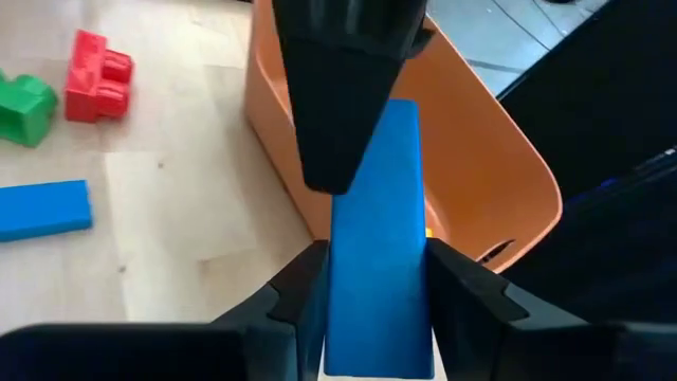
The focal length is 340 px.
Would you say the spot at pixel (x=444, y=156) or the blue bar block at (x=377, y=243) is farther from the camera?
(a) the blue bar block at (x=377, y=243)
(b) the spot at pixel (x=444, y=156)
(b) the spot at pixel (x=444, y=156)
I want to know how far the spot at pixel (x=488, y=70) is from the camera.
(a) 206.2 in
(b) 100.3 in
(b) 100.3 in
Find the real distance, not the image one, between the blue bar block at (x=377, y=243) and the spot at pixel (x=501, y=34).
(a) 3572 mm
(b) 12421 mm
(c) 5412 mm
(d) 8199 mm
(a) 3572 mm
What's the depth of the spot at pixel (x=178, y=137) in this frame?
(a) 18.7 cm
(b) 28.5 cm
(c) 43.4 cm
(b) 28.5 cm
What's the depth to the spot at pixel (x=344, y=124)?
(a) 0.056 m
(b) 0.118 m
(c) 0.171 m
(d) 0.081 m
(d) 0.081 m
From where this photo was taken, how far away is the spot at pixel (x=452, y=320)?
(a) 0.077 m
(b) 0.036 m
(a) 0.077 m
